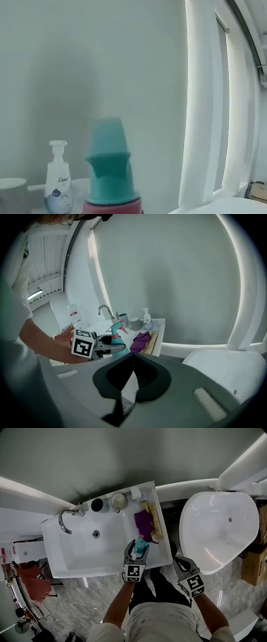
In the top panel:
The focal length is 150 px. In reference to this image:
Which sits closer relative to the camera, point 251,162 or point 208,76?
point 208,76

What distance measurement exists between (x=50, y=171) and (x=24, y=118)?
252 mm

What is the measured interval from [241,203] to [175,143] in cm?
68.9

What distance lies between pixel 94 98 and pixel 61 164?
348mm

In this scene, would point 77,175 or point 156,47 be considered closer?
point 77,175

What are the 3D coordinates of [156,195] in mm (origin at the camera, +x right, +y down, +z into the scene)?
(138, 498, 753)

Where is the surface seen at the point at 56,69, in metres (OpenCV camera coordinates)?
(-0.262, -0.145, 0.513)

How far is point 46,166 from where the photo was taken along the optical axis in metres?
0.426

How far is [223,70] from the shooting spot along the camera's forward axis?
1594 mm

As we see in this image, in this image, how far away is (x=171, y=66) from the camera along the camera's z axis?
96.2cm

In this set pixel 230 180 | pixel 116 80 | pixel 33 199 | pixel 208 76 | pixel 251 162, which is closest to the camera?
pixel 33 199

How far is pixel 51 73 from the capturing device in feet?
1.637

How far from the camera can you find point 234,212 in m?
0.728

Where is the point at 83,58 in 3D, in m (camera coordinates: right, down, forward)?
(-0.187, -0.194, 0.587)

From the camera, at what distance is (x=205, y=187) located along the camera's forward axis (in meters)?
0.841

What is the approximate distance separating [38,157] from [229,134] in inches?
72.35

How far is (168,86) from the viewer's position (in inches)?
35.90

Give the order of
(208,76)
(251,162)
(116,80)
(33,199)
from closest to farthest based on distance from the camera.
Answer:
(33,199) < (116,80) < (208,76) < (251,162)

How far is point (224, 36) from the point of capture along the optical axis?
1824 mm

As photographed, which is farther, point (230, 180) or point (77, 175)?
point (230, 180)

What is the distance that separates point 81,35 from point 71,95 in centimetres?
25.4

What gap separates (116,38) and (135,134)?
1.483 feet

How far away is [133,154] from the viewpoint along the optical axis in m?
0.681
